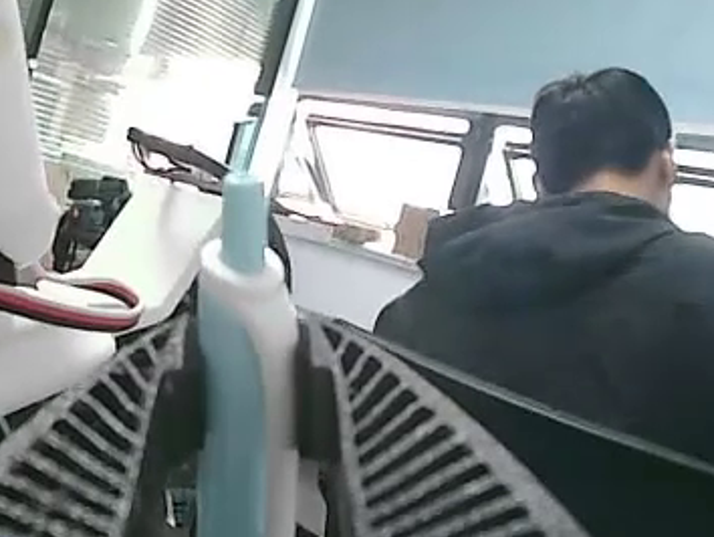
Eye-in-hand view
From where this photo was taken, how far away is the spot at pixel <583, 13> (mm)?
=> Depth: 2886 millimeters.
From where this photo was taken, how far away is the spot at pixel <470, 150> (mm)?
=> Depth: 3187 millimeters.
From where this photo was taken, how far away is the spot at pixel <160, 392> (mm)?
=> Depth: 112 millimeters.
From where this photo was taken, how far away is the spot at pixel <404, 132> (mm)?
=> Depth: 3365 millimeters.
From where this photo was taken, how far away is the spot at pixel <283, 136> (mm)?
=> Depth: 3780 millimeters.
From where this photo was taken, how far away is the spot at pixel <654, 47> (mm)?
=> Depth: 2717 millimeters.
